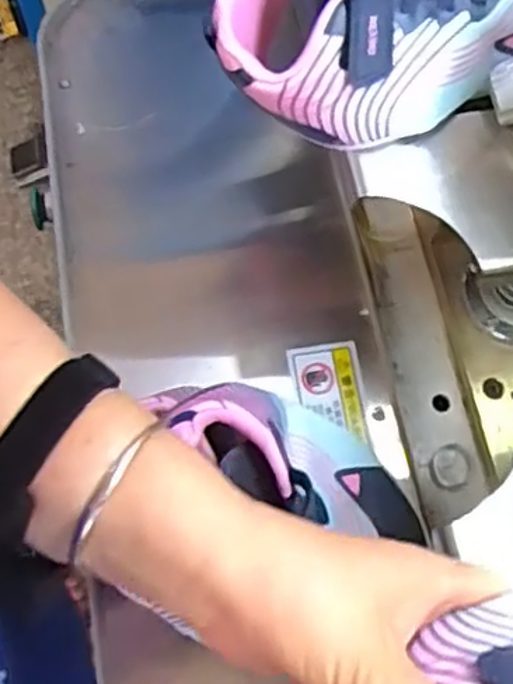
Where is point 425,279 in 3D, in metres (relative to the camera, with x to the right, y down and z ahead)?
(0.130, -0.049, 0.622)

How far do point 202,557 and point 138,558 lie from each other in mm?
30

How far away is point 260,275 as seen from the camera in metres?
0.863

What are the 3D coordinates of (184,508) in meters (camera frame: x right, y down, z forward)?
(-0.027, 0.062, 0.318)

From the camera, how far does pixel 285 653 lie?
30.7 centimetres

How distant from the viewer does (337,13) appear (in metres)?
0.398

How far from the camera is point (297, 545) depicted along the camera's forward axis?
12.47 inches

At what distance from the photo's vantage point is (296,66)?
40.7 cm

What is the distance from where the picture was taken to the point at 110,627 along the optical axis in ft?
2.991

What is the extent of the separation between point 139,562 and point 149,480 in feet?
0.107

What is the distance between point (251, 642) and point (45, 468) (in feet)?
0.330

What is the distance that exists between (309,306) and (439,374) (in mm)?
261

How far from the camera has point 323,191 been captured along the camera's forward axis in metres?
0.822

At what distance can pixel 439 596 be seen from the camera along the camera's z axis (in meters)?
0.338

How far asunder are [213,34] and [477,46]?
140mm

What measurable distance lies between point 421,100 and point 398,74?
1.9cm

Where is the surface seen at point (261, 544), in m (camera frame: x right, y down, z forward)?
(0.002, 0.074, 0.316)

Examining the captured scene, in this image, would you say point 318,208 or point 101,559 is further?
point 318,208

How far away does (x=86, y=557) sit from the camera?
0.337 m
